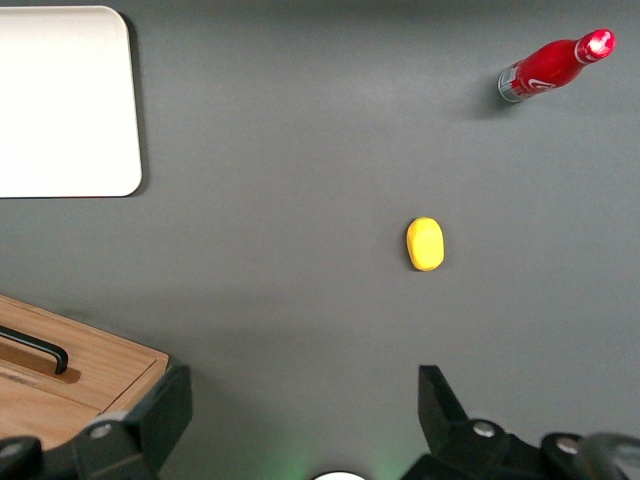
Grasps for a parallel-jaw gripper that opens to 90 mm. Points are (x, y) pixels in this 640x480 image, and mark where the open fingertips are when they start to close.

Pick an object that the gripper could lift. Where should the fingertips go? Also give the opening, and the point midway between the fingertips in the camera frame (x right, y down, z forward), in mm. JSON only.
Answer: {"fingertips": [[399, 247], [445, 238]], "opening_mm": 70, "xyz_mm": [149, 4, 588]}

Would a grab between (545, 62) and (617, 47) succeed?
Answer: Yes

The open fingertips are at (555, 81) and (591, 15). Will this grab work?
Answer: Yes

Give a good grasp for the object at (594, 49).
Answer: [[566, 32], [582, 78]]

